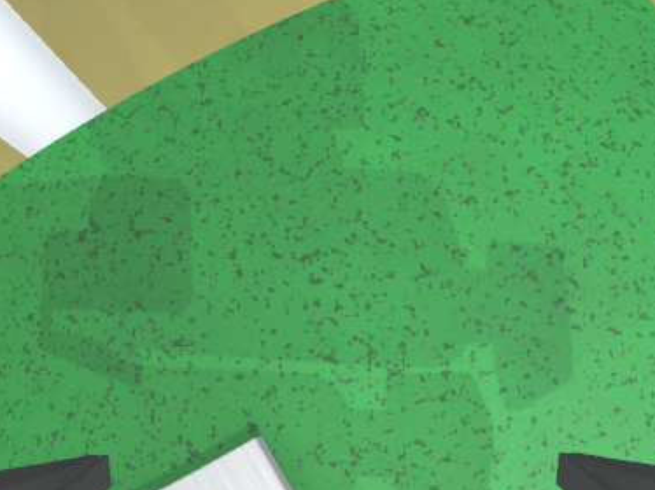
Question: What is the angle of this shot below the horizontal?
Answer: About 72 degrees.

